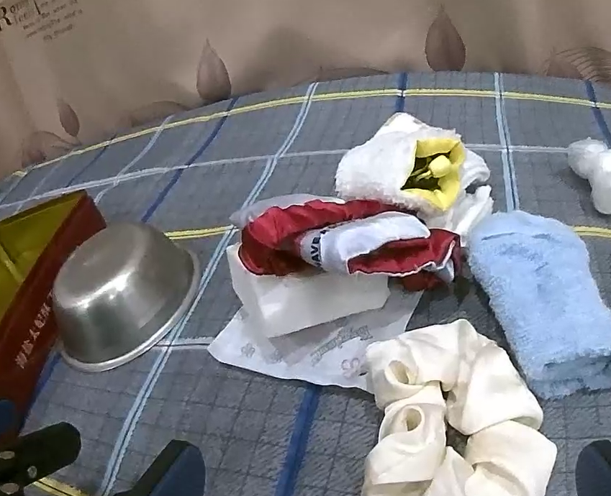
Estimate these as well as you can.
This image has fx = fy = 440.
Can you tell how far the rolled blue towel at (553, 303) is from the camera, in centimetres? 18 cm
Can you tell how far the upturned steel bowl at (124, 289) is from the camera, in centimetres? 27 cm
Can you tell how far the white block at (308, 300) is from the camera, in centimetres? 21 cm
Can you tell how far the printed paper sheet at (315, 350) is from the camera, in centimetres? 22 cm
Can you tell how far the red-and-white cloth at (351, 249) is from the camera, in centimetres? 18 cm
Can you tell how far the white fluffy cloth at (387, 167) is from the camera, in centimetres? 24 cm
